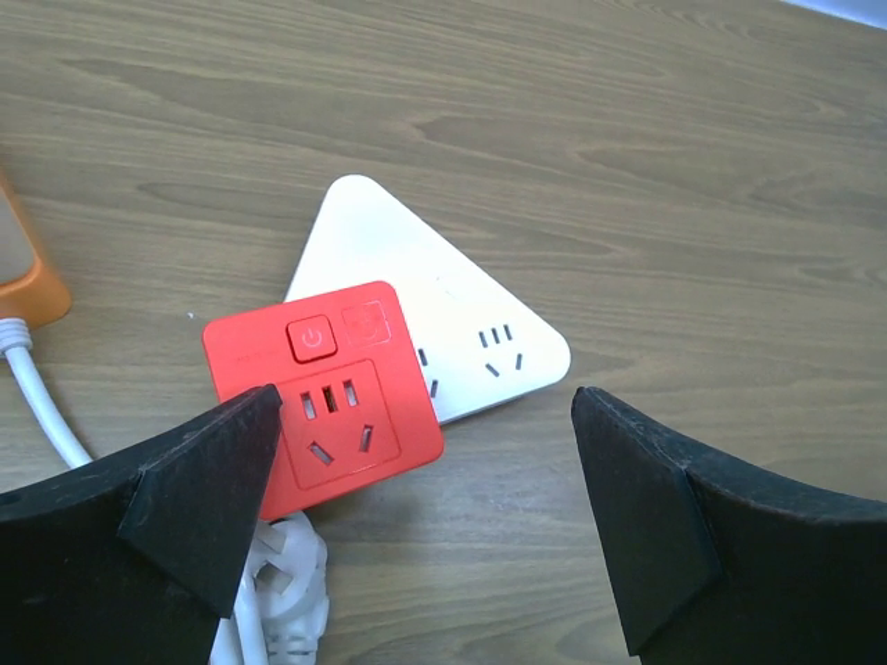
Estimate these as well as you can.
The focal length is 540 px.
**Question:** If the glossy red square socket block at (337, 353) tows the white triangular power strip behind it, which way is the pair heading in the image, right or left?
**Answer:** left

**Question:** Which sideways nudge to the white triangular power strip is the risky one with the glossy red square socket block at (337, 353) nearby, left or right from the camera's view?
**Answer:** left

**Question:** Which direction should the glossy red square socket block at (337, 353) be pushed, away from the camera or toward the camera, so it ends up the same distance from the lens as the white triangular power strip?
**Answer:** away from the camera

